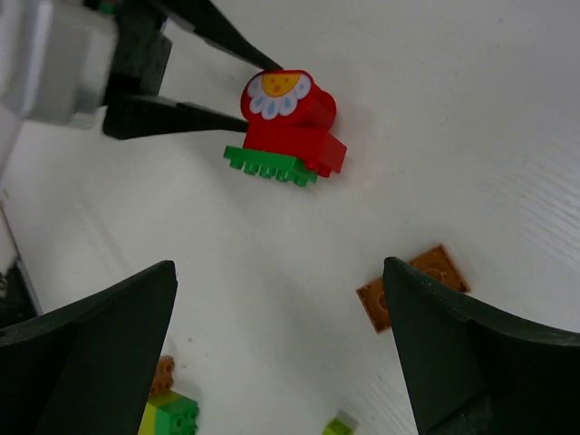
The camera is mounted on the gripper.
Measured sideways from the fingers, the position of the green brick at [268, 165] is 9 millimeters left.
The distance between the lens and the green brick at [268, 165] is 234 millimeters.
